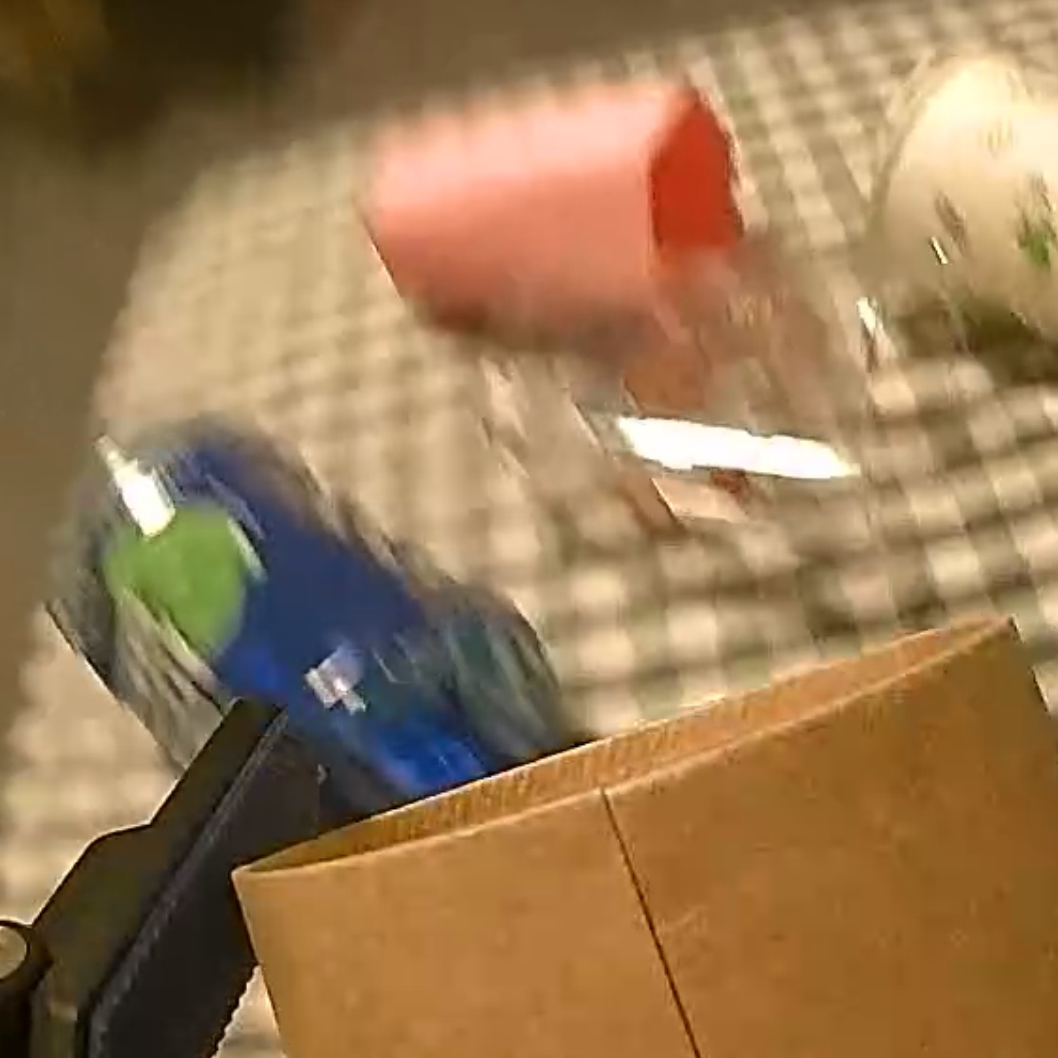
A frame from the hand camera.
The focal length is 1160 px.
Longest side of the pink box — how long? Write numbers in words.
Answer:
eleven centimetres
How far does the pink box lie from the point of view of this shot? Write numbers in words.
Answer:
thirty-two centimetres
